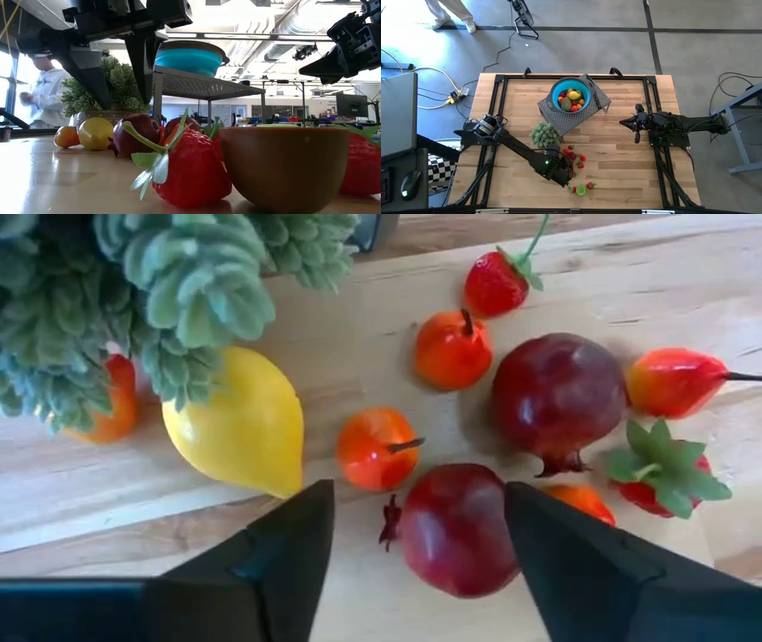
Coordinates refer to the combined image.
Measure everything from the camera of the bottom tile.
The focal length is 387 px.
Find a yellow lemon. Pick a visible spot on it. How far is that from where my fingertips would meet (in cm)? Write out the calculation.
Where the fingertips would meet: at (419, 499), depth ≈ 11.0 cm
Yellow lemon: at (238, 422), depth ≈ 12.9 cm
Ahead = object depth - fingertip depth = 12.9 - 11.0 = 1.9 cm
Right of the fingertips ≈ -5.8 cm
Down from the fingertips ≈ -2.2 cm
Total distance = √(ahead² + right² + down²) = √(1.9² + (-5.8)² + (-2.2)²) = 6.5 cm
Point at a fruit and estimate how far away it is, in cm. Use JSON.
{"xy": [560, 399], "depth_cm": 13.7}
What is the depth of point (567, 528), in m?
0.073
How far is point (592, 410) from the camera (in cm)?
13.6
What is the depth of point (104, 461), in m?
0.158
